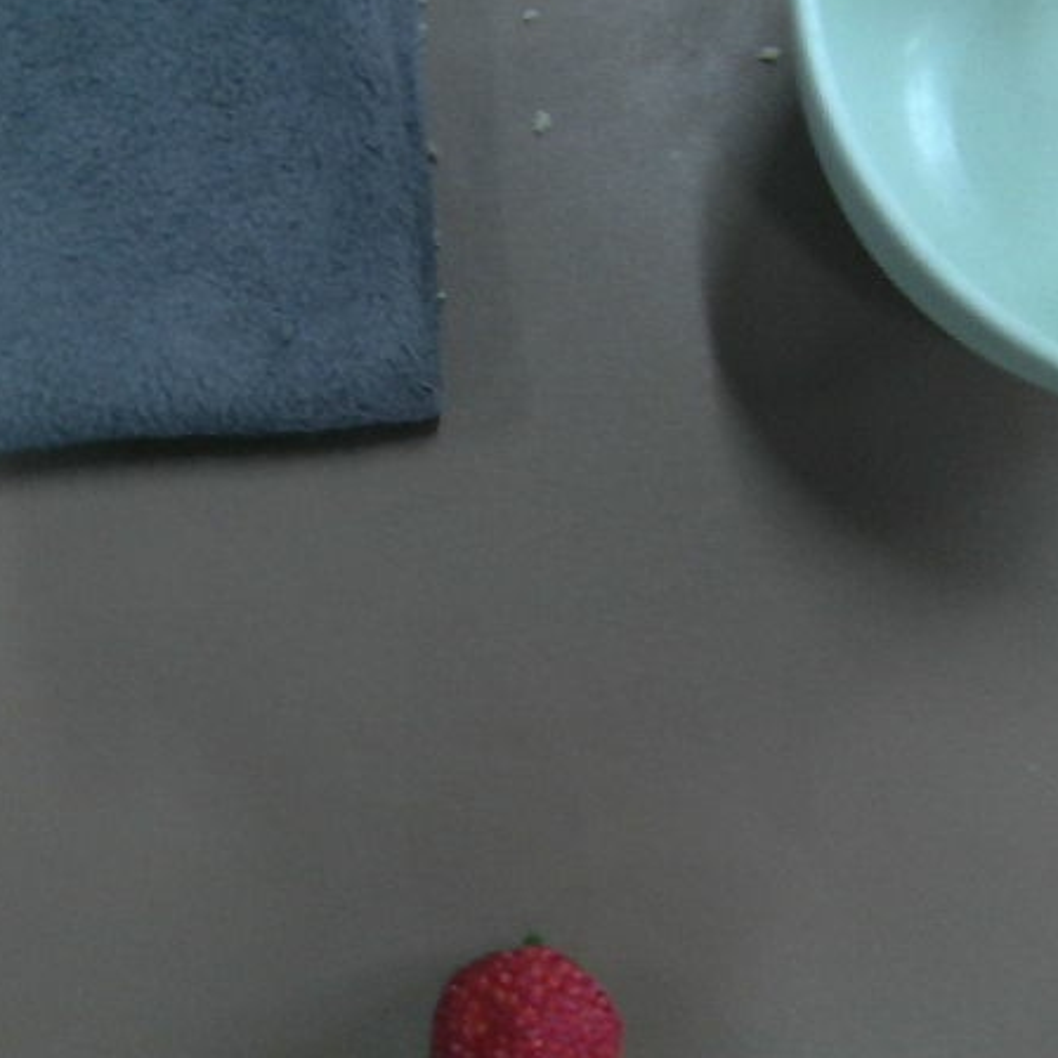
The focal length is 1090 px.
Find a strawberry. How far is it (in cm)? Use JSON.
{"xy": [516, 1004], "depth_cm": 17.6}
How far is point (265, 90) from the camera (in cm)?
20.5
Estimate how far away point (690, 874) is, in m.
0.20
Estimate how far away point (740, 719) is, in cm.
20.3
